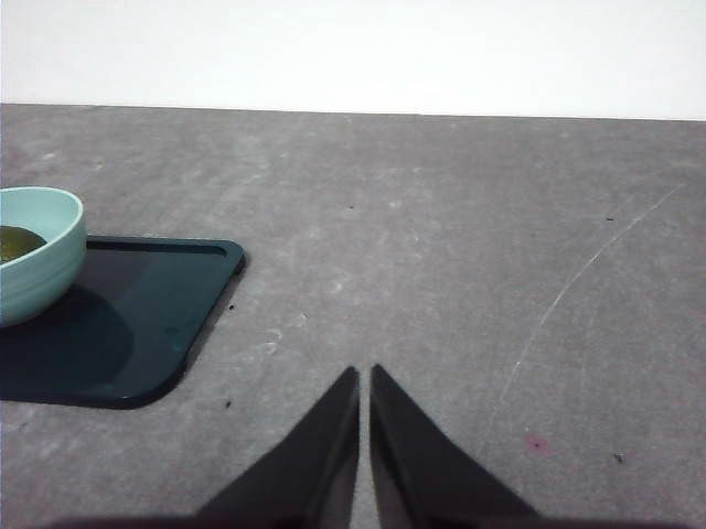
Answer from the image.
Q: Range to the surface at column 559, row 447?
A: 9.4 inches
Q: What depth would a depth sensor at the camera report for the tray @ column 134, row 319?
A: 12.6 inches
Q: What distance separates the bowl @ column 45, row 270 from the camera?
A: 11.5 inches
